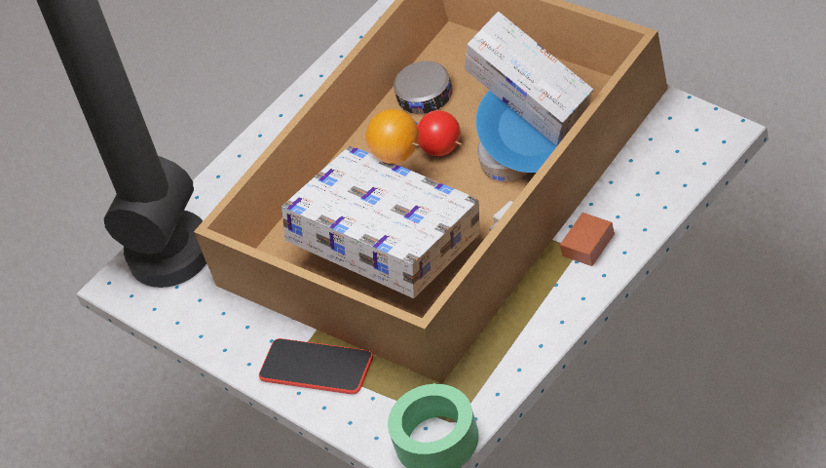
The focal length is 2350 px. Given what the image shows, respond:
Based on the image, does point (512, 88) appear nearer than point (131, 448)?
Yes

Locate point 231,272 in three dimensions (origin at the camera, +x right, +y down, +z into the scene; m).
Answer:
(-0.256, 0.054, 3.319)

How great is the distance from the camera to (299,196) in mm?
3290

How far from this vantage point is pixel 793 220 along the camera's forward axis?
409.2 cm

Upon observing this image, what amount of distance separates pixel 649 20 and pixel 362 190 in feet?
4.415

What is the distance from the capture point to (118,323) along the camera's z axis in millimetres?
3394

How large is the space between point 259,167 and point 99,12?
0.392 m

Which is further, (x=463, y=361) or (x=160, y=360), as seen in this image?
(x=160, y=360)

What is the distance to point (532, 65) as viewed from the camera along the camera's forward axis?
329.9 centimetres

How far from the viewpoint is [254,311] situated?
3.336m

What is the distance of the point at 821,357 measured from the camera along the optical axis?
3.889 m

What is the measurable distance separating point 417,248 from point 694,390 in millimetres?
871

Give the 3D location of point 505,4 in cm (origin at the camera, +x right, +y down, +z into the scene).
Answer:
(13.8, -34.3, 352.0)

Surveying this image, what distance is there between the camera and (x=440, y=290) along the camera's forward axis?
3.288 metres

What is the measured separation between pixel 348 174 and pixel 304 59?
51.83 inches

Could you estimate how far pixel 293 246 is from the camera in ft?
11.151

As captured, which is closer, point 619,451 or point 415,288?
point 415,288

